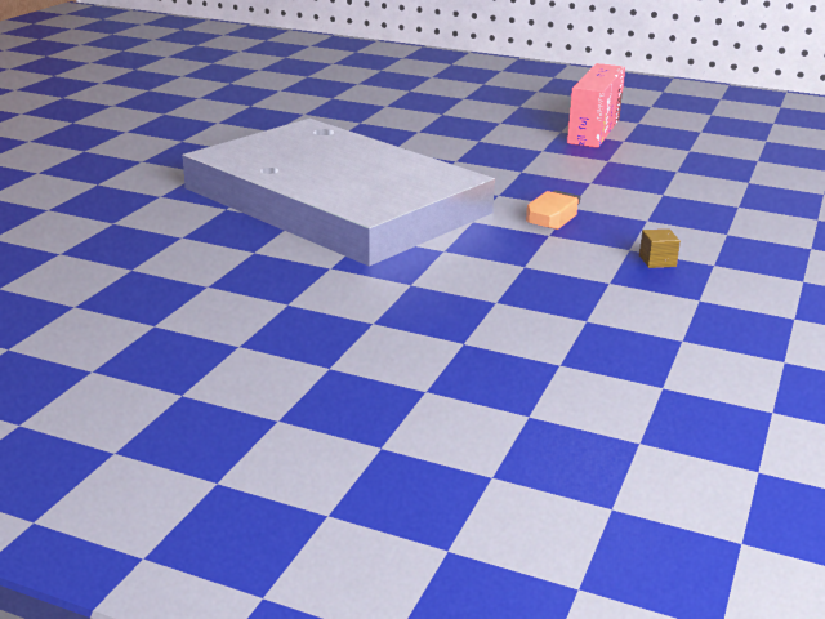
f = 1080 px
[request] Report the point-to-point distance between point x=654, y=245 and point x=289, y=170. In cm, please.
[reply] 26.5
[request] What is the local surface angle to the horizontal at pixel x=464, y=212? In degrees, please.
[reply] 90
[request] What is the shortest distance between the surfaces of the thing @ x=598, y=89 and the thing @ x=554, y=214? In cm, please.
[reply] 14.1
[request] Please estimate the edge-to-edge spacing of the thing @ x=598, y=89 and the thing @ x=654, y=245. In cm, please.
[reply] 21.8
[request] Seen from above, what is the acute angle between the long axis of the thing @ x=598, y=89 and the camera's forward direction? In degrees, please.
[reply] 21
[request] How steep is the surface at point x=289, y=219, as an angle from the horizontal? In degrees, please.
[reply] 90
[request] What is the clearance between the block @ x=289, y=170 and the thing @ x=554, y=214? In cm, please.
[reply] 2.7
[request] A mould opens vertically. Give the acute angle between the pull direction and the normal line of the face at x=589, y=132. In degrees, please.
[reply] 90
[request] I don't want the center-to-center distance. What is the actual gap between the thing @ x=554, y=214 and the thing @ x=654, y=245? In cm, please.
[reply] 6.4
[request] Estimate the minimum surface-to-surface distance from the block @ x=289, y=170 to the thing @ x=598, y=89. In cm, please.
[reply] 16.8
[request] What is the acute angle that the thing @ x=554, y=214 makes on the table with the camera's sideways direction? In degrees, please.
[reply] 58
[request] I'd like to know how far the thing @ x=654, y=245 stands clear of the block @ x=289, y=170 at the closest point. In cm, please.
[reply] 11.7
